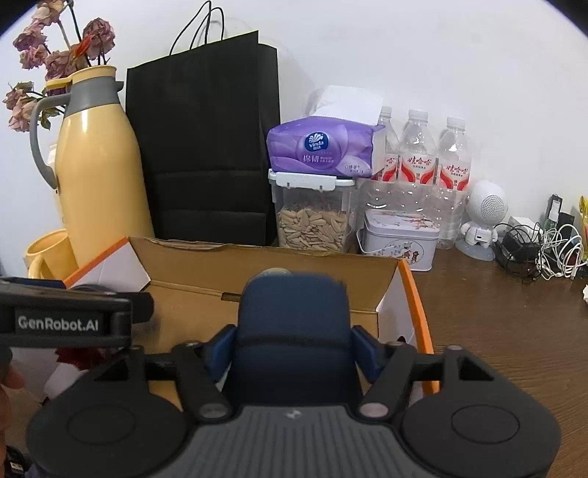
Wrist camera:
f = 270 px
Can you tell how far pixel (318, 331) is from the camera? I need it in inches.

4.7 inches

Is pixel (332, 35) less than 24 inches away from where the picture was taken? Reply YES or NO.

YES

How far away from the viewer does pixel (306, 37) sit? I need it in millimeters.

342 millimeters

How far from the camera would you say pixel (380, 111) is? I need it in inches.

12.6 inches

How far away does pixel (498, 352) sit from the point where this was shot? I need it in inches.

8.8 inches

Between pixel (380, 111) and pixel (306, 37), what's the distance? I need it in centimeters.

19.9 centimeters

